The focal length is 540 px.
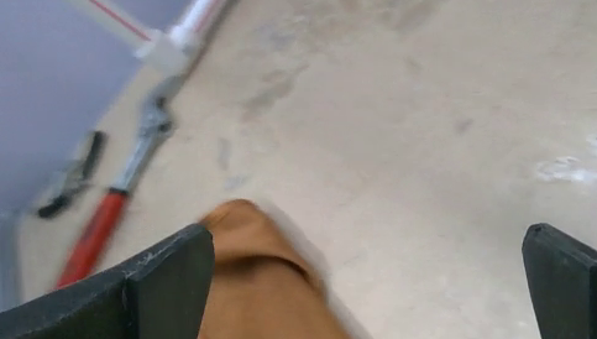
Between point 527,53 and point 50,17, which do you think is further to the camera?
point 50,17

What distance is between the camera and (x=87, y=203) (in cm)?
58.2

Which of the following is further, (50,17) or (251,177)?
(50,17)

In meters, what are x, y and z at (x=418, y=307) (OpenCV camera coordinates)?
(0.057, 0.065, 0.248)

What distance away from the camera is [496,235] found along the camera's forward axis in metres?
0.237

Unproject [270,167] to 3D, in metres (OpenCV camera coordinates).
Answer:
(-0.019, -0.001, 0.388)

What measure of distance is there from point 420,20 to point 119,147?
1.219 feet

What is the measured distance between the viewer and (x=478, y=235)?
0.799ft

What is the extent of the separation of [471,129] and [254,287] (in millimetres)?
152

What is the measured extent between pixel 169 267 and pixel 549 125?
0.643ft

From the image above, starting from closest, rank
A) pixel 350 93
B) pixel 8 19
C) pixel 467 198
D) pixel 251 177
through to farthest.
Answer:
pixel 467 198 → pixel 350 93 → pixel 251 177 → pixel 8 19

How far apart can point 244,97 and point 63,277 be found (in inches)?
8.88

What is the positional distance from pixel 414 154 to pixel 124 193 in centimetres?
31.3

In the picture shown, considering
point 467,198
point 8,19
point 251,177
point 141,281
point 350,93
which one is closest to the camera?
point 141,281

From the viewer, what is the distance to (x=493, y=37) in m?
0.296

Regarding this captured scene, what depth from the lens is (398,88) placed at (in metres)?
0.334

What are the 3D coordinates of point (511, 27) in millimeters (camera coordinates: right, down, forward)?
(120, -80, 291)

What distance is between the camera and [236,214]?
0.352 metres

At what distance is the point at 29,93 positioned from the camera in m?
0.683

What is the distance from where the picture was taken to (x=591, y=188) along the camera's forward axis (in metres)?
0.215

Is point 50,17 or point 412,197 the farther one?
point 50,17

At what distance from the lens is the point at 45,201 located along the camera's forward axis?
0.670 meters
